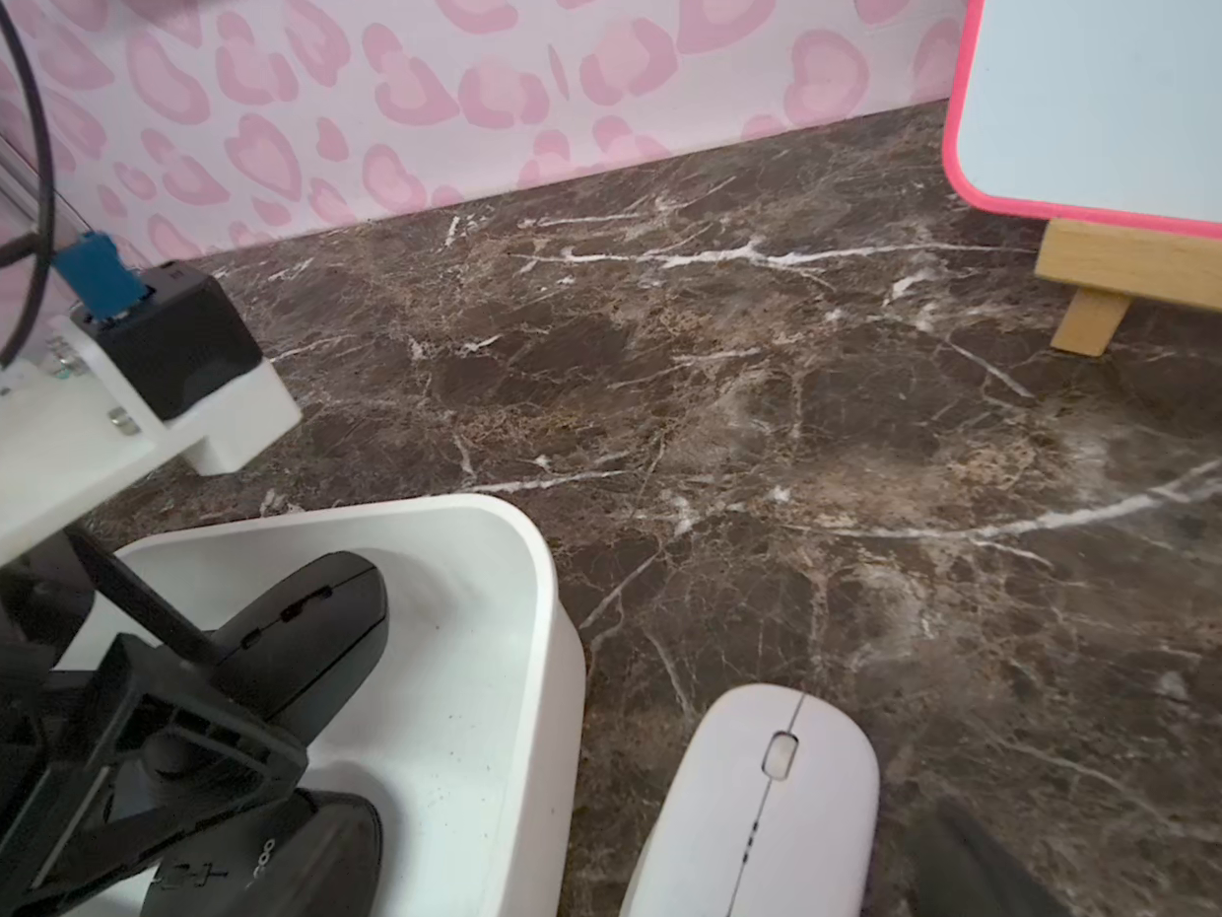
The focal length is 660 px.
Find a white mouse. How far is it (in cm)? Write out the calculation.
Pixel: (755, 857)
Opposite edges: (638, 859), (862, 899)
Size in the image = √((862 − 638)² + (899 − 859)²) = 228 px
True size ≈ 6.1 cm
Distance = focal length × true size / size in the image = 660 × 6.1 / 228 = 17.7 cm
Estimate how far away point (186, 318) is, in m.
0.175
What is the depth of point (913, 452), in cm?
27.6
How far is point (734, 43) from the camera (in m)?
0.464
